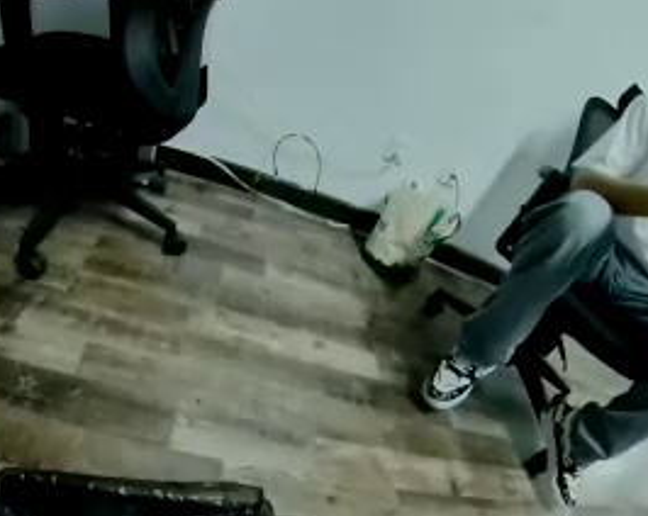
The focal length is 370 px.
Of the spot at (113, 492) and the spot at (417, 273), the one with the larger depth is the spot at (417, 273).
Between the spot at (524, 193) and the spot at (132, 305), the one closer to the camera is the spot at (132, 305).
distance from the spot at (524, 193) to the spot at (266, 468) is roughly 1.581 meters
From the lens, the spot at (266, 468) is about 0.614 meters away.
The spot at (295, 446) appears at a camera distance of 0.683 meters.
